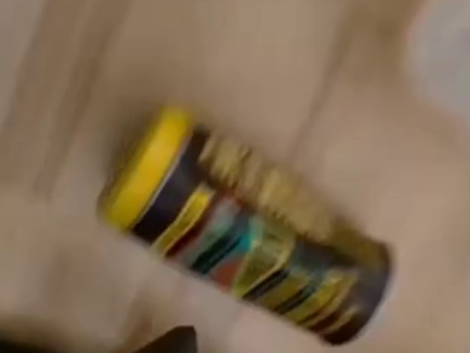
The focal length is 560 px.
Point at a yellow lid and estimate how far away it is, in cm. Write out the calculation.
Location: (130, 194)
Endpoints: (109, 222), (186, 113)
Size in pixels = √((186 − 109)² + (222 − 113)²) = 133 px
Real size ≈ 4.5 cm
Distance from the camera = focal length × real size ÷ size in pixels = 560 × 4.5 ÷ 133 = 18.9 cm
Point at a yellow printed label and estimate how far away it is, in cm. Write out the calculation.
Location: (199, 198)
Endpoints: (160, 251), (210, 187)
Size in pixels = √((210 − 160)² + (251 − 187)²) = 81 px
Real size ≈ 2.9 cm
Distance from the camera = focal length × real size ÷ size in pixels = 560 × 2.9 ÷ 81 = 20.0 cm
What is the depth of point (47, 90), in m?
0.208
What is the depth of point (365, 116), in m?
0.238
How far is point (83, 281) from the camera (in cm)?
23.7
